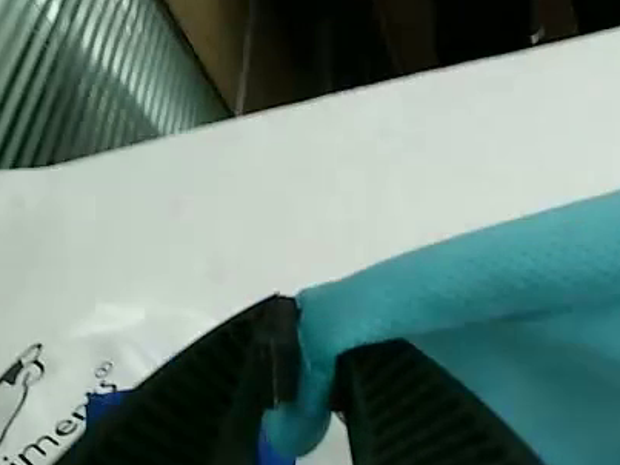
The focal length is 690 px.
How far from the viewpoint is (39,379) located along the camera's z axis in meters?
0.467

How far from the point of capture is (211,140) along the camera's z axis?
63.5 centimetres

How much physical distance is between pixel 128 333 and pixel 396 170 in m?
0.229

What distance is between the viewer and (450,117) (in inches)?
21.78

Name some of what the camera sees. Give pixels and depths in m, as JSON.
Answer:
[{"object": "white printed bag", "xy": [34, 388], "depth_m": 0.463}]

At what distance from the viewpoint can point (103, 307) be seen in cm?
53.8

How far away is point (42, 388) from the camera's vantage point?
1.518 feet

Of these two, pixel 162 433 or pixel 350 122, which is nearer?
pixel 162 433

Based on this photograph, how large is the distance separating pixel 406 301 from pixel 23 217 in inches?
23.91

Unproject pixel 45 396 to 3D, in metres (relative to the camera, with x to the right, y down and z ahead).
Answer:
(-0.170, 0.105, 0.459)

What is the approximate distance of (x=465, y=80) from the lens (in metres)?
0.576

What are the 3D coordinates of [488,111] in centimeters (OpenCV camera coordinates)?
(14.2, -9.6, 54.6)

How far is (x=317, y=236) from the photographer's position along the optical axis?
20.39 inches

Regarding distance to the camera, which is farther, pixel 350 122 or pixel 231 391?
pixel 350 122

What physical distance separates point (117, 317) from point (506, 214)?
287mm

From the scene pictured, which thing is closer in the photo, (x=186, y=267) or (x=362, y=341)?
(x=362, y=341)

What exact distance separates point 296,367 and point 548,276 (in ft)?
0.155

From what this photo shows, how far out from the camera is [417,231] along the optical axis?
0.489m
